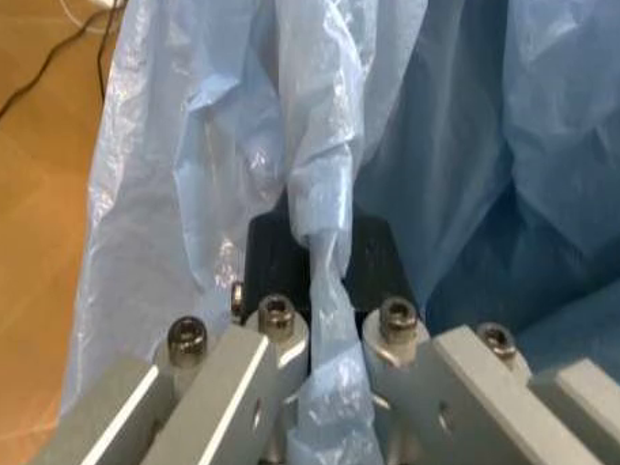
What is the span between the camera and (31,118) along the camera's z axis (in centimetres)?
91.7

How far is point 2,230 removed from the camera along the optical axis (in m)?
0.797

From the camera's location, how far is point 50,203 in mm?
851

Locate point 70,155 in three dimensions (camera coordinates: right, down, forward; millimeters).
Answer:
(-519, -123, 909)

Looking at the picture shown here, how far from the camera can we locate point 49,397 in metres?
0.703

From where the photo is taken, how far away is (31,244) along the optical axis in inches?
31.65

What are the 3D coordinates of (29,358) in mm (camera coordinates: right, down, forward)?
(-479, 162, 722)

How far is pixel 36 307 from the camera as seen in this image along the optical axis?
2.489ft

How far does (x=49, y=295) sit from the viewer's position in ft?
2.545

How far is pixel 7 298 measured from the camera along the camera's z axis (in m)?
0.749

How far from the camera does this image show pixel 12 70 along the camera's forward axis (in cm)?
95.5
